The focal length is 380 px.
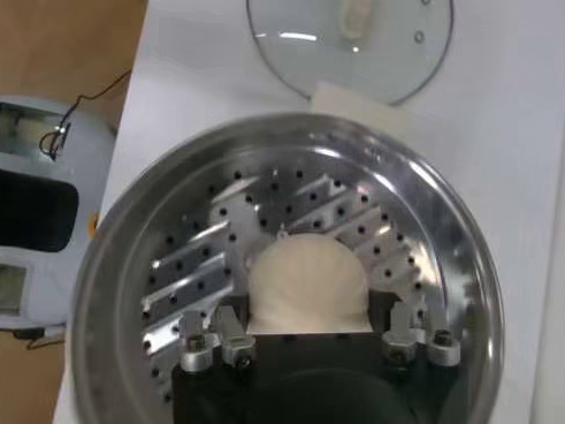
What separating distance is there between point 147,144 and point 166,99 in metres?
0.062

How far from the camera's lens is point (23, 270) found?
103.3 centimetres

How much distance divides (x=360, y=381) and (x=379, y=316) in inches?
2.91

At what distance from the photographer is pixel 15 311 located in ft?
3.134

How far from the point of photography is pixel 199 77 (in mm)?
495

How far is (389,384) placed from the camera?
135 millimetres

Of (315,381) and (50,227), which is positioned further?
(50,227)

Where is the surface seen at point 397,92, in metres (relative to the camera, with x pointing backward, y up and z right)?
(-0.511, 0.162, 0.157)

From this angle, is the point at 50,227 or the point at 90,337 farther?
the point at 50,227

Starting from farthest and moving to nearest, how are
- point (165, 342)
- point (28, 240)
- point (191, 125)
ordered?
point (28, 240) > point (191, 125) > point (165, 342)

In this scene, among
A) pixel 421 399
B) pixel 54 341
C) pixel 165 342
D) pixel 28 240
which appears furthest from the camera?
pixel 54 341

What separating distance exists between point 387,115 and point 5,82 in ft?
4.426

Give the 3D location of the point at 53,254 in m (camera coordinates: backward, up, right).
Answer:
(-0.930, -0.101, -0.551)

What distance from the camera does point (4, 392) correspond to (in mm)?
1145

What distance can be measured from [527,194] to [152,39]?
54.6 centimetres

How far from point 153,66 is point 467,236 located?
0.424 meters

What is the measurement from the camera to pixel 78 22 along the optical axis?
4.062 feet

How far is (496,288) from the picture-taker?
26.7cm

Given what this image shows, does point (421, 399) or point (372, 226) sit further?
point (372, 226)

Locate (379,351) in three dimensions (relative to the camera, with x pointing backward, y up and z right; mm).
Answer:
(-155, -58, 40)

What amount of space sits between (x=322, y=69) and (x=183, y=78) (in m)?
0.182

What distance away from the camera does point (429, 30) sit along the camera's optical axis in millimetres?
514

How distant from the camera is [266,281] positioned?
0.227 meters
